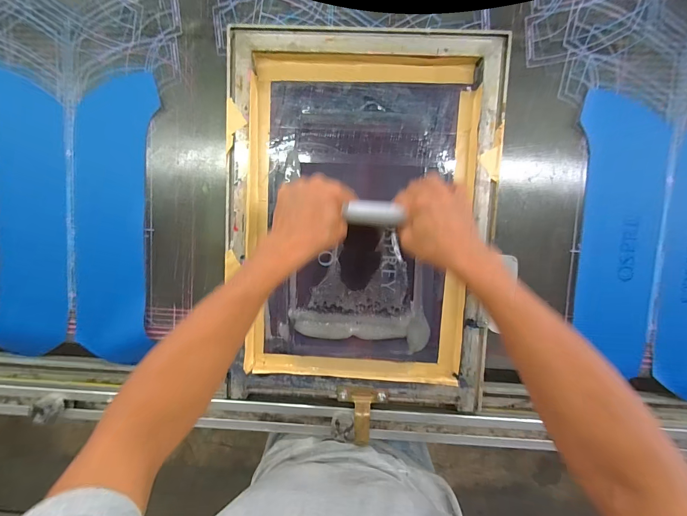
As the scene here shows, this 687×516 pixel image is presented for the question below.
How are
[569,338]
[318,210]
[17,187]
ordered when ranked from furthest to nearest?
1. [17,187]
2. [318,210]
3. [569,338]

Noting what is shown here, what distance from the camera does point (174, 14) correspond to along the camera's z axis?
501 millimetres

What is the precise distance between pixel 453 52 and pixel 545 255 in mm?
347

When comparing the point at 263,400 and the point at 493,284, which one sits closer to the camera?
the point at 493,284

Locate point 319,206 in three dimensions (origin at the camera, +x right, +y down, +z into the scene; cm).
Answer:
(-2.8, -5.9, 36.7)

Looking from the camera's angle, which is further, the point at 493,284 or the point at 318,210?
the point at 318,210

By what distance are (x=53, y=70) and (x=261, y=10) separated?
13.87 inches

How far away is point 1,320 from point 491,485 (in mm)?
1640

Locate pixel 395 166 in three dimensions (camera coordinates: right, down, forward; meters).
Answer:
(0.084, -0.147, 0.513)

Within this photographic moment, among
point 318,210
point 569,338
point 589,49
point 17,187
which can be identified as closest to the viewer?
point 569,338

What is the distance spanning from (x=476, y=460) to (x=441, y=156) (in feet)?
4.540

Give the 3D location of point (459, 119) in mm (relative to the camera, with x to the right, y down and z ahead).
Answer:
(183, -218, 503)

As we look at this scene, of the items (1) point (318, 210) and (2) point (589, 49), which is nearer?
(1) point (318, 210)

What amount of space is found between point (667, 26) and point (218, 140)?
0.699 m

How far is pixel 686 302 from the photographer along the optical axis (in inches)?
19.95

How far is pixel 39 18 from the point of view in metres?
0.508

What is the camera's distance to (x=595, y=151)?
0.502m

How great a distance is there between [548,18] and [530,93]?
11.0 centimetres

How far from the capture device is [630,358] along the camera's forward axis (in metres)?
0.531

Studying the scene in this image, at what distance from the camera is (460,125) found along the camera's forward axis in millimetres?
504

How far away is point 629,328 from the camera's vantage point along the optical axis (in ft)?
1.738

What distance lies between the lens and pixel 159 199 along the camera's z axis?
0.526 meters

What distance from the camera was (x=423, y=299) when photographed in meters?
0.529
